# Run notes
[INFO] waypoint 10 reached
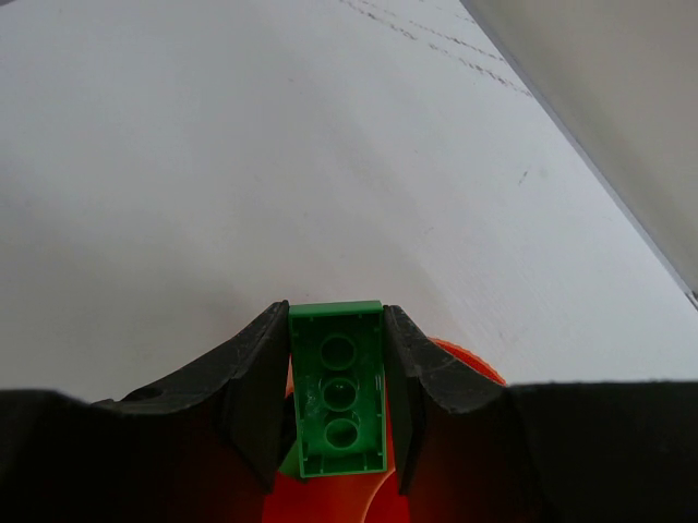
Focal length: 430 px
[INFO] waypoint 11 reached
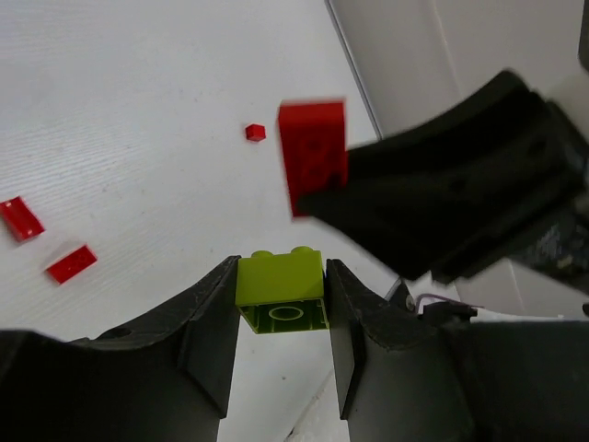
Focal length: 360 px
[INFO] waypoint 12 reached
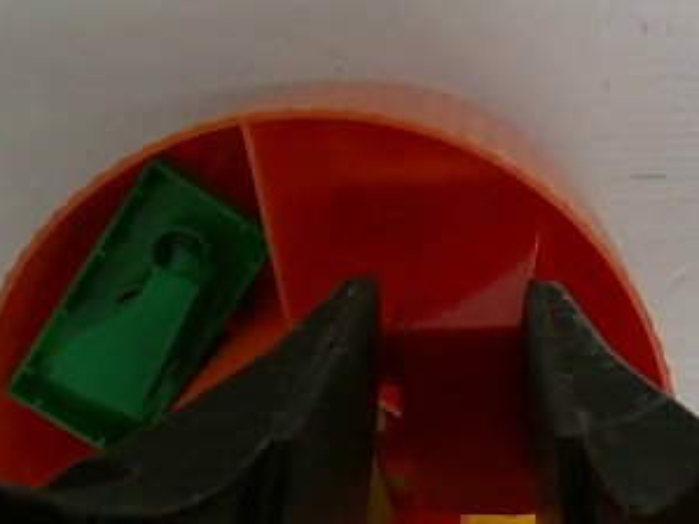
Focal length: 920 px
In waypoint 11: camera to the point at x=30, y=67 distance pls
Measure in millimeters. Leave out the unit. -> 291
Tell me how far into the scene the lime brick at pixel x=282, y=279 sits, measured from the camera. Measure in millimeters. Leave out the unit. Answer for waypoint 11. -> 129
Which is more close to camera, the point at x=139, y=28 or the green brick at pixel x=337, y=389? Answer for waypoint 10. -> green brick at pixel x=337, y=389
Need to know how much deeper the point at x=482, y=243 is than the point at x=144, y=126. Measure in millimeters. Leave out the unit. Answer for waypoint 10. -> 66
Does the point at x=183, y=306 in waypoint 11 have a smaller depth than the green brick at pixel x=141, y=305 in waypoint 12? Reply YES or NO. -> YES
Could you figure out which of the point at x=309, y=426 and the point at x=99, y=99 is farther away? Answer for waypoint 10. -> point at x=99, y=99
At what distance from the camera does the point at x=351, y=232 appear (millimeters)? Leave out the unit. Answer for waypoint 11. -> 196
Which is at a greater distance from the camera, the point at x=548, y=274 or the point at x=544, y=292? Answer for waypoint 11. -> point at x=544, y=292
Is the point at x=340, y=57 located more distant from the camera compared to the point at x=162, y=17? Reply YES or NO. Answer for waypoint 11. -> YES
